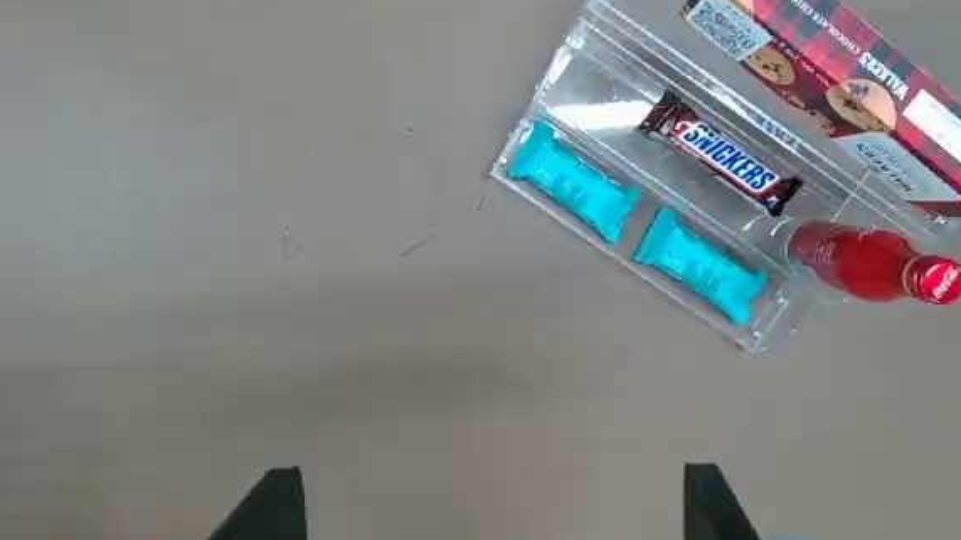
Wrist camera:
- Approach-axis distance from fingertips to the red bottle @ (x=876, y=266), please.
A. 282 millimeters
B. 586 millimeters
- A
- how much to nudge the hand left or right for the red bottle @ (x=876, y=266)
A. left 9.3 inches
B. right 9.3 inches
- B
